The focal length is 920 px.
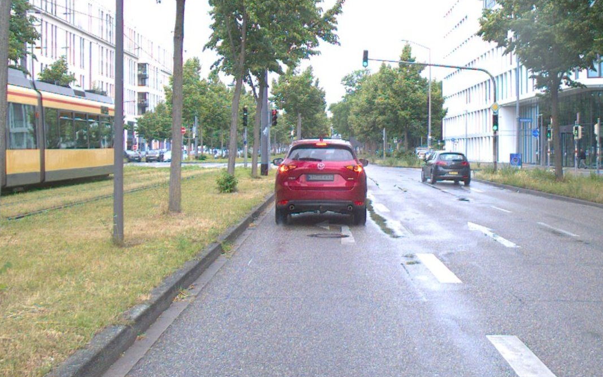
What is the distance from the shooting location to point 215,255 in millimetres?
12384

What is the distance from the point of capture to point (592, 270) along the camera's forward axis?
11.6 meters

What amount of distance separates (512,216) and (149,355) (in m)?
14.9

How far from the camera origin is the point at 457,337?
7377 mm

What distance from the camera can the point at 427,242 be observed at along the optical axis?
49.0 feet

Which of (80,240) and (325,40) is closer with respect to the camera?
(80,240)

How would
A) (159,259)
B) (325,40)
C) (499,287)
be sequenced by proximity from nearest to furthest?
(499,287) → (159,259) → (325,40)

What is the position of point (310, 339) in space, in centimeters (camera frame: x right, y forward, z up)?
(8, 743, -116)

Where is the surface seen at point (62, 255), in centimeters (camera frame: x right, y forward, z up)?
(-297, 1158, -79)

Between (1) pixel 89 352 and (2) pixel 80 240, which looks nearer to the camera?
(1) pixel 89 352

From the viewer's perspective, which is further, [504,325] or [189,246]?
[189,246]

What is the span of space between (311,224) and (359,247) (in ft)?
12.5

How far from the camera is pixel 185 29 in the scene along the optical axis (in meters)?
17.6

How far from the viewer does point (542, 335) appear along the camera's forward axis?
24.8 feet

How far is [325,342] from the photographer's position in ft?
23.9

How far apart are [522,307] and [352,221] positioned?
10293mm

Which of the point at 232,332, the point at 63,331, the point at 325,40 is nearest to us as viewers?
the point at 63,331

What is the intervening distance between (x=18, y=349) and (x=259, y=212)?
1441 cm

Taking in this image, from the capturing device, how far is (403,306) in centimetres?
894

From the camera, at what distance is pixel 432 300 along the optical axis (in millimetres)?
9245

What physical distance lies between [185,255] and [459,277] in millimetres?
3345

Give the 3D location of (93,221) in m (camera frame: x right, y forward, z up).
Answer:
(-3.84, 17.18, -0.58)

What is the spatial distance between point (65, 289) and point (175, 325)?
136 cm
